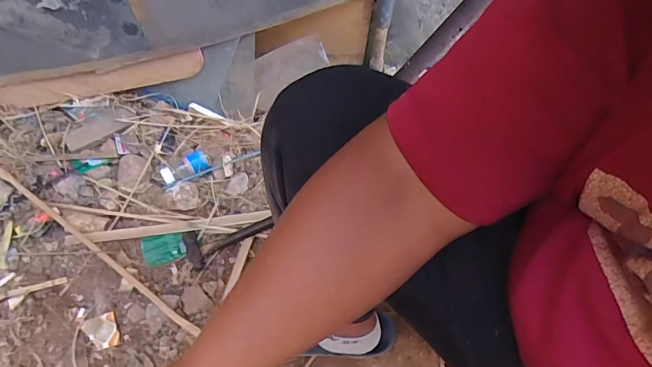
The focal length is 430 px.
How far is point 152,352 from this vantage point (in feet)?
2.161

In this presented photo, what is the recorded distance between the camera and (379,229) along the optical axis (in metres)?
0.284

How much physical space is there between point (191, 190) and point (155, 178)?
0.079m

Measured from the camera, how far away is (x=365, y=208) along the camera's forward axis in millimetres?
279

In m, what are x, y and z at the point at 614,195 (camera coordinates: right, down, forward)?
(0.158, 0.006, 0.232)

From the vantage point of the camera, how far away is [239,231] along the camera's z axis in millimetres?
775

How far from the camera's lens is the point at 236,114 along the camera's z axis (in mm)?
925

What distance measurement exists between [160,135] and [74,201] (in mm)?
203

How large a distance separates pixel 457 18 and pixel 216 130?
21.74 inches

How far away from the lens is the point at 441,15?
1.016 meters

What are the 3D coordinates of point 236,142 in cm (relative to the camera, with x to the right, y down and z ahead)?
(-18.7, -8.6, 89.3)

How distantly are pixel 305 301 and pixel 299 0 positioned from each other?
715 mm

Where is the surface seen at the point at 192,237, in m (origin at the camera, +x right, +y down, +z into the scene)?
(-0.245, 0.099, 0.782)

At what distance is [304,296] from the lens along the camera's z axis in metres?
0.285

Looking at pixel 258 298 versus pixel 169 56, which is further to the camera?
pixel 169 56

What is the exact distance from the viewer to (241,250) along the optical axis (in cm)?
77.3

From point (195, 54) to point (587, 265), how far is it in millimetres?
779

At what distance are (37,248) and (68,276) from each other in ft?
0.276

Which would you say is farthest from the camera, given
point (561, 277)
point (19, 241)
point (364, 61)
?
point (364, 61)

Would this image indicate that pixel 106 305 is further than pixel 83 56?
No

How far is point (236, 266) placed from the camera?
763 millimetres

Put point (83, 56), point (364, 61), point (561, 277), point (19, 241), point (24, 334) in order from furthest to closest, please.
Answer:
point (364, 61), point (83, 56), point (19, 241), point (24, 334), point (561, 277)

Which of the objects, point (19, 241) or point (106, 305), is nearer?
point (106, 305)
